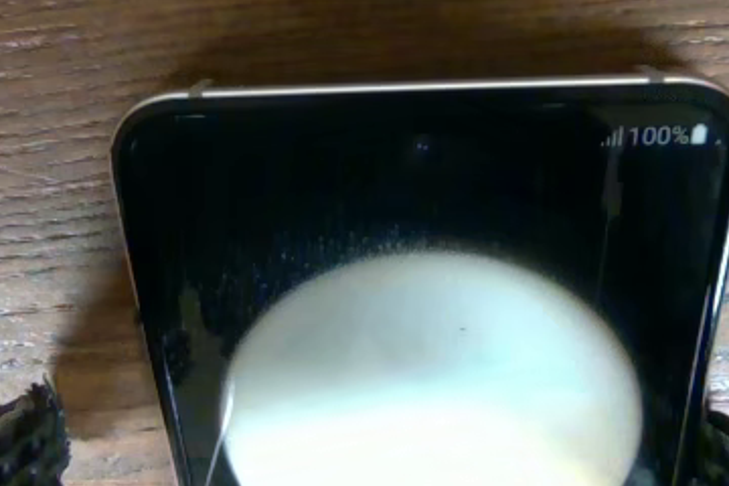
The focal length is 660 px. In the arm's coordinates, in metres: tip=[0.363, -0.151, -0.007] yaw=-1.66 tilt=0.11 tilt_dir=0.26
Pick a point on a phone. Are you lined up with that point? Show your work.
Phone: pixel (428, 250)
Where the gripper would land: (374, 440)
Offset right in the image ≈ 0.006 m
Offset up in the image ≈ 0.034 m
Image right, in the arm's axes = (cos(yaw), sin(yaw)) = (cos(-1.66), sin(-1.66)) = (-0.089, -0.996)
Image up, in the arm's axes = (-sin(yaw), cos(yaw)) = (0.996, -0.089)
Move = offset right * image right + offset up * image up = 0.006 * (-0.089, -0.996) + 0.034 * (0.996, -0.089) = (0.033, -0.009) m
New position = tip + move = (0.363, -0.151) + (0.033, -0.009) = (0.396, -0.160) m
Length of the move = sqrt(0.033^2 + (-0.009)^2) = 0.034 m
Lined up (within 0.02 m)? 0.034 >= 0.02, so no
